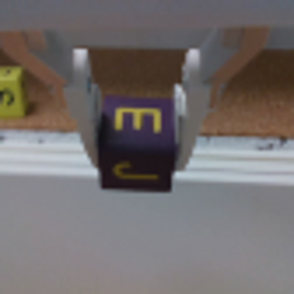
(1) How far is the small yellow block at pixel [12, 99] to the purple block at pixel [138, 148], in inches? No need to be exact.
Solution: about 7 inches
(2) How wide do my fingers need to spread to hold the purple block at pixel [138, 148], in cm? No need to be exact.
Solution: about 4 centimetres
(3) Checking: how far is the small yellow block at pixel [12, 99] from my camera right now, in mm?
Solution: about 319 millimetres
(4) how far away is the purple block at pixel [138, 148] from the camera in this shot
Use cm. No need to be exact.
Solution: about 18 centimetres
